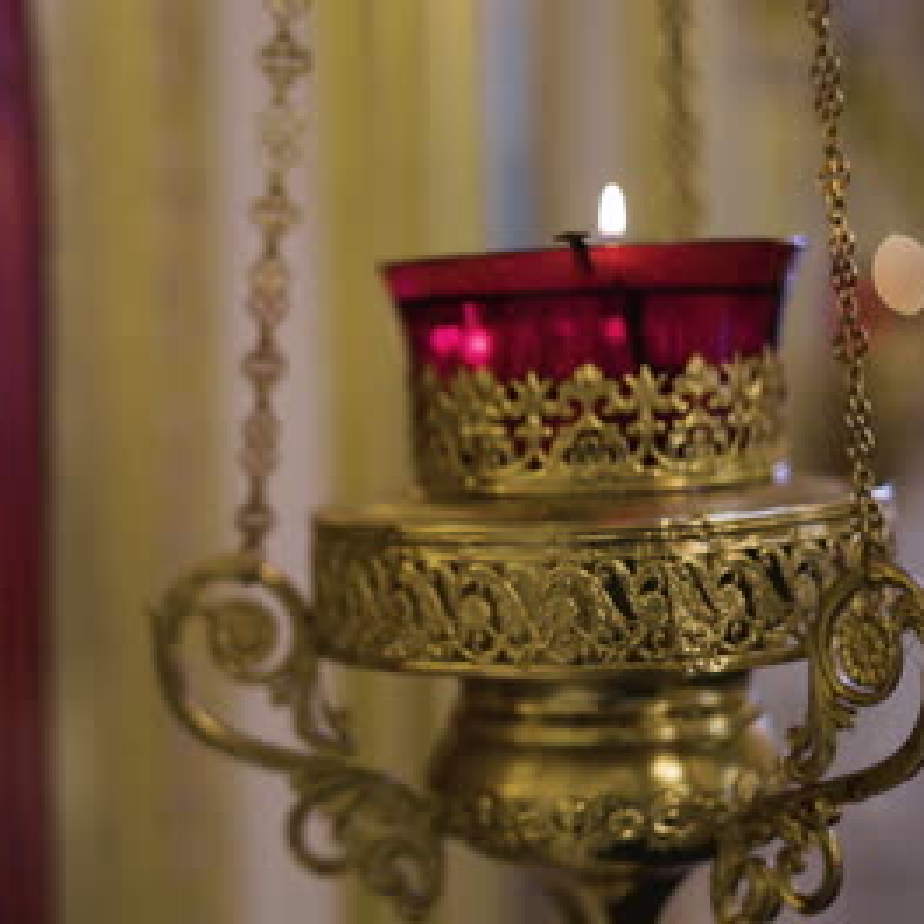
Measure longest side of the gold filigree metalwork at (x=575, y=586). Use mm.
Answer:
93mm
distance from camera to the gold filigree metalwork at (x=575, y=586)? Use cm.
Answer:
46cm
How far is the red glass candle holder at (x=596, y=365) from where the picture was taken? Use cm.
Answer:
48cm
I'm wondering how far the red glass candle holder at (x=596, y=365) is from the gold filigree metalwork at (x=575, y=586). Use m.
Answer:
0.05m
